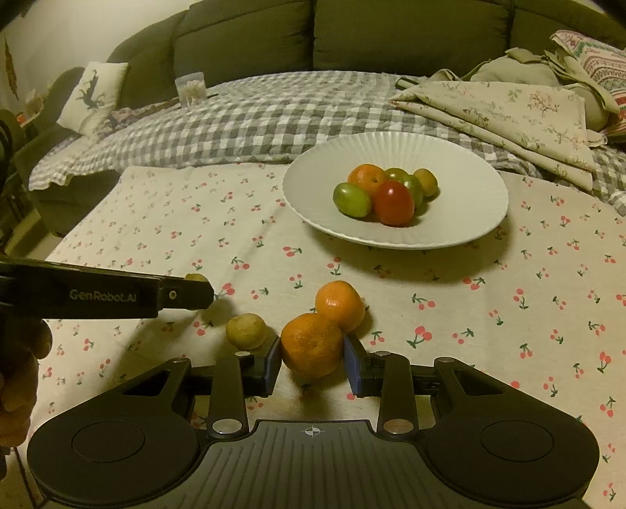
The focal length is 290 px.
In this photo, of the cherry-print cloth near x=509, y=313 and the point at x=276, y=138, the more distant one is the point at x=276, y=138.
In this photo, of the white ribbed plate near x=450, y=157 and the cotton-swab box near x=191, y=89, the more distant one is the cotton-swab box.
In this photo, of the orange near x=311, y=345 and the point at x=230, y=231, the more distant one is the point at x=230, y=231.
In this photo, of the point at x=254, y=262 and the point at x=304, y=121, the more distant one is the point at x=304, y=121.
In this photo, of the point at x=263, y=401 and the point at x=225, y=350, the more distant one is the point at x=225, y=350.
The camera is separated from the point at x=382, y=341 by eighteen centimetres.
